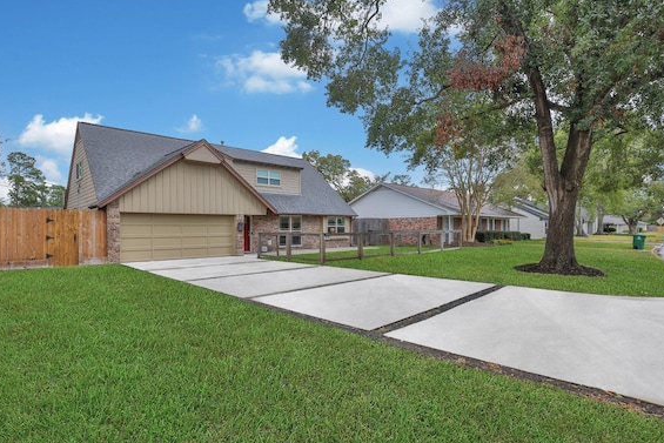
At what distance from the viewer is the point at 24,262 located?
33.1 feet

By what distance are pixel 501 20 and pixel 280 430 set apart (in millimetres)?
10299

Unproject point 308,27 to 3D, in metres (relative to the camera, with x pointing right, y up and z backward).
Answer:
(-0.62, 5.11, -8.88)

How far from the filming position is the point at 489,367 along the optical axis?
3068mm

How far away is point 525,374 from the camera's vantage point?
292 centimetres

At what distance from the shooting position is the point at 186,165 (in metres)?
12.8

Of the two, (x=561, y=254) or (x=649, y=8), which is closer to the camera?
(x=649, y=8)

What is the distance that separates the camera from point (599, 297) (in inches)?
231

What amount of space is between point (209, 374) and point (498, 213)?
3138 cm

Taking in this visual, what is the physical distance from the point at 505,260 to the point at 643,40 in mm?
7658

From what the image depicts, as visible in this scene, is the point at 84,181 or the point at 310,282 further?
the point at 84,181

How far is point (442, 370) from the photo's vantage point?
2941 millimetres

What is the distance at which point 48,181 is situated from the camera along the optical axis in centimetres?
3665

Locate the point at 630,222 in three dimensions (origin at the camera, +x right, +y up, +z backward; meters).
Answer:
(46.70, -0.27, -51.48)

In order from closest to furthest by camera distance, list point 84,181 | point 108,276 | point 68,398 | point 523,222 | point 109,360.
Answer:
point 68,398 → point 109,360 → point 108,276 → point 84,181 → point 523,222

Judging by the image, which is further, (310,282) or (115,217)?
(115,217)

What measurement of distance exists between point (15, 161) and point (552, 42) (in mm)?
46029

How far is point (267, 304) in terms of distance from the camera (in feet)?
17.9

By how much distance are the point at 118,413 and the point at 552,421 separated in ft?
9.77

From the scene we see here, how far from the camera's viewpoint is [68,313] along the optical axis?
15.2 feet

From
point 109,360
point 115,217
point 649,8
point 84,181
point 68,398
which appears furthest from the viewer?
point 84,181

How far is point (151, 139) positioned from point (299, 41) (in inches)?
432

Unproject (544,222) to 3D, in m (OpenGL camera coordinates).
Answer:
(24.95, -0.20, -38.62)
